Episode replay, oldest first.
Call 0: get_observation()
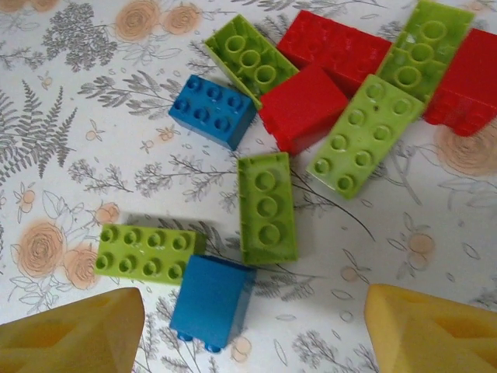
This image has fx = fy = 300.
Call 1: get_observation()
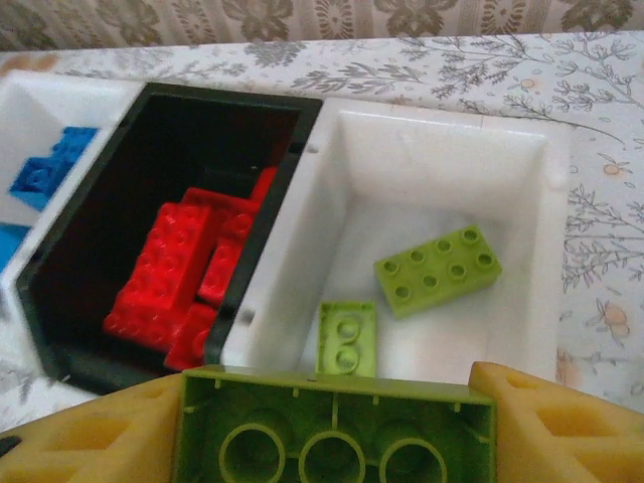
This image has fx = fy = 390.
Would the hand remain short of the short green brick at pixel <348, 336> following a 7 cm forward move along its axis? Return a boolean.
True
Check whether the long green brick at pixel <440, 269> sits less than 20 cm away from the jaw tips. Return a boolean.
True
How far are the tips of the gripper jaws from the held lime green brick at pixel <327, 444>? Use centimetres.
~1.7 cm
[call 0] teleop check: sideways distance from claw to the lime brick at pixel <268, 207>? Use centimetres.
Right by 1.0 cm
